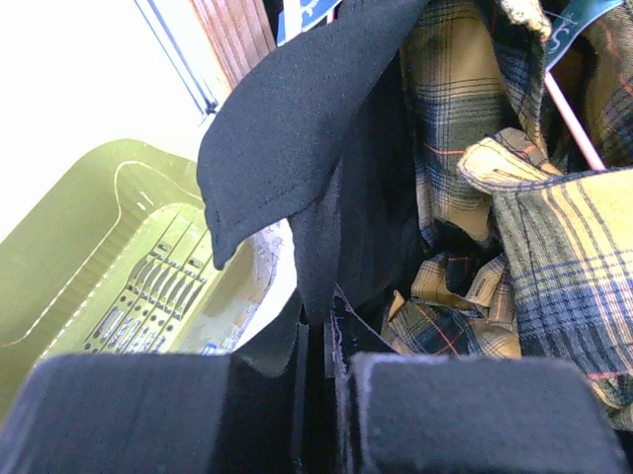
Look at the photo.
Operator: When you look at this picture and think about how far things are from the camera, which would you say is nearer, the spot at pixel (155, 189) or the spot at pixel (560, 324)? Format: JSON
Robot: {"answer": "spot at pixel (560, 324)"}
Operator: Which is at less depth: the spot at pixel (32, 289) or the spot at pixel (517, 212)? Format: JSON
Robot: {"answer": "spot at pixel (517, 212)"}
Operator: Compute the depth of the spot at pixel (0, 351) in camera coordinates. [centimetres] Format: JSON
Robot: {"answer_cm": 48.8}
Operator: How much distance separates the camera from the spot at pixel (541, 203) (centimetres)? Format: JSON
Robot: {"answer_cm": 11.2}
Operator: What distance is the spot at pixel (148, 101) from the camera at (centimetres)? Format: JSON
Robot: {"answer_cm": 66.4}
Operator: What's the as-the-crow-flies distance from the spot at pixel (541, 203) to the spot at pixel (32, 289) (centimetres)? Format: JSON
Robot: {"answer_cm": 58.8}
